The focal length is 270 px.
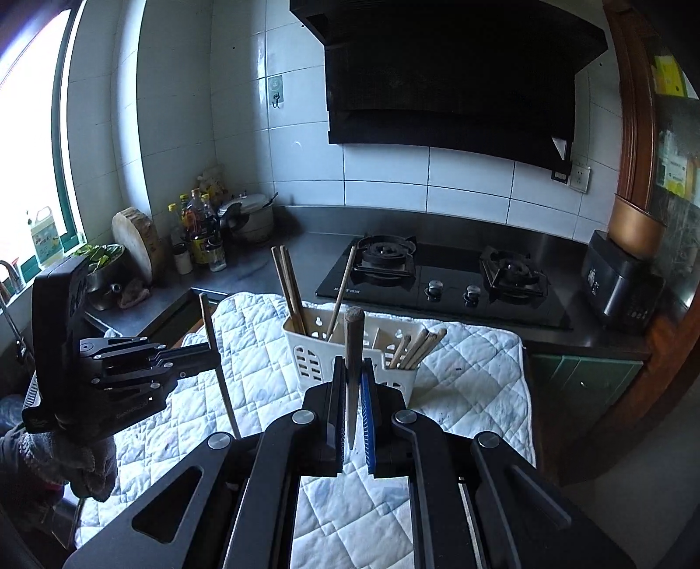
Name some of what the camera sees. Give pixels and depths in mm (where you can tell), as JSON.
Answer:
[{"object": "dark extractor hood", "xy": [451, 74]}, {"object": "holder", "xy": [327, 358]}, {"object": "black appliance", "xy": [621, 281]}, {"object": "pot", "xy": [253, 220], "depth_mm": 982}, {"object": "black gas hob", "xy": [442, 281]}]

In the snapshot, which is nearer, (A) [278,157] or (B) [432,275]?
(B) [432,275]

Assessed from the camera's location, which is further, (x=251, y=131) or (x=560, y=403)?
(x=251, y=131)

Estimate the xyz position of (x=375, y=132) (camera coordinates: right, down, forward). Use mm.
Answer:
(91, -572, 806)

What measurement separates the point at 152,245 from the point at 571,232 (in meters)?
1.57

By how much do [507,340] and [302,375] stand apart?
431 mm

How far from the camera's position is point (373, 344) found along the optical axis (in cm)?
39.5

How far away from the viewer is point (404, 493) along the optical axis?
0.941 feet

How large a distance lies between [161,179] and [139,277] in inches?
15.76

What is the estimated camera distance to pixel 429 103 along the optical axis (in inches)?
26.43

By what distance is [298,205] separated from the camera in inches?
43.56

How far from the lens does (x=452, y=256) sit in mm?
909

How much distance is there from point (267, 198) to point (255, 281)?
0.43 meters

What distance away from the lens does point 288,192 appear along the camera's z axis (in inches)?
42.98

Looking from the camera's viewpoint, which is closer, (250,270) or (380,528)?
(380,528)

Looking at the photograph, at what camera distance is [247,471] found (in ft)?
0.20

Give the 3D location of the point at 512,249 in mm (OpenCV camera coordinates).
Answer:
(645, -192, 908)

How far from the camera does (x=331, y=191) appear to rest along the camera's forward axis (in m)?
1.04
